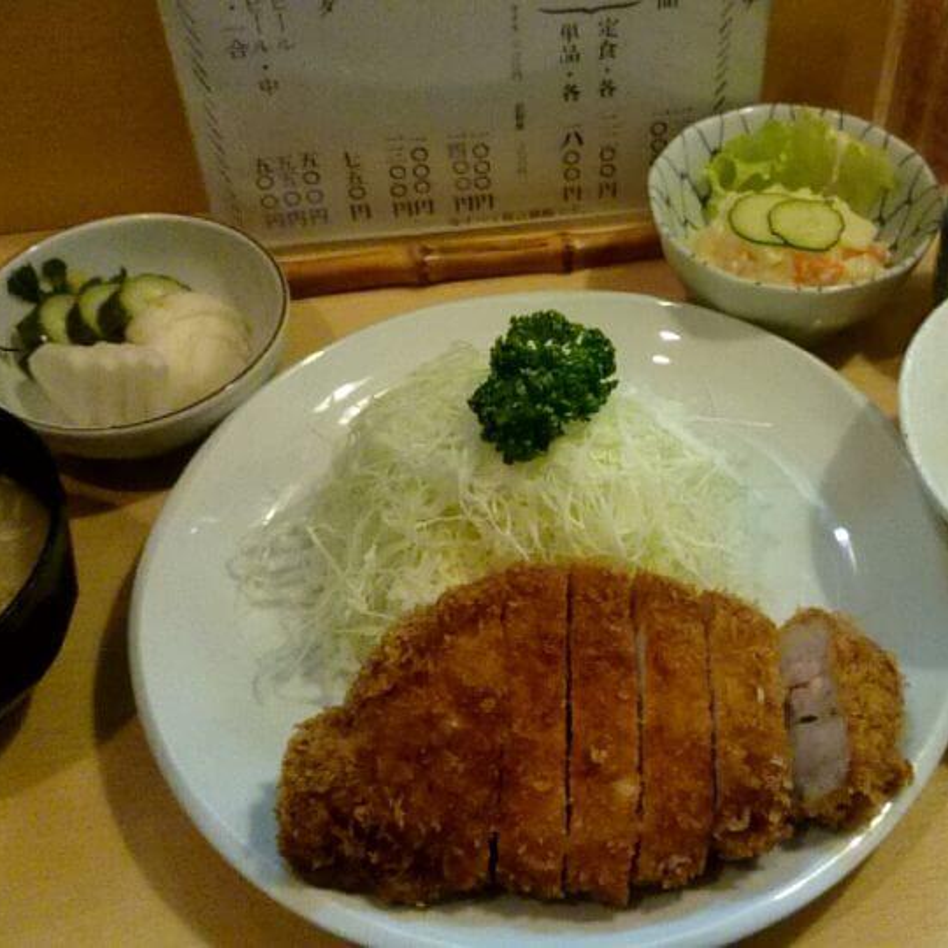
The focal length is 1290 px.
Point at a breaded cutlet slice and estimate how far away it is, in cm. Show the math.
Position in the image: (603, 736)
Opposite edges: (603, 567), (603, 901)
Span in pixels = 901 - 567 = 334 px
Actual span ~ 8.6 cm
Depth = focal length * actual span / span in pixels = 1290 * 8.6 / 334 = 33.2 cm
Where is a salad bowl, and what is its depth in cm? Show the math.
Position in the image: (771, 297)
Opposite edges: (652, 206), (929, 244)
Span in pixels = sqrt((929 - 652)**2 + (244 - 206)**2) = 280 px
Actual span ~ 10.4 cm
Depth = focal length * actual span / span in pixels = 1290 * 10.4 / 280 = 47.9 cm
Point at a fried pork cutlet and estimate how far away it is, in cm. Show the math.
Position in the image: (583, 743)
Opposite edges: (283, 785), (899, 696)
Span in pixels = sqrt((899 - 283)**2 + (785 - 696)**2) = 622 px
Actual span ~ 16.2 cm
Depth = focal length * actual span / span in pixels = 1290 * 16.2 / 622 = 33.6 cm
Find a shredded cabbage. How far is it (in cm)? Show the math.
Position in the image: (481, 513)
Opposite edges: (236, 566), (724, 464)
Span in pixels = sqrt((724 - 236)**2 + (566 - 464)**2) = 499 px
Actual span ~ 16.2 cm
Depth = focal length * actual span / span in pixels = 1290 * 16.2 / 499 = 41.9 cm
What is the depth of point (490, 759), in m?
0.330
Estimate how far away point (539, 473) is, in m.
0.419
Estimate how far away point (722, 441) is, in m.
0.455
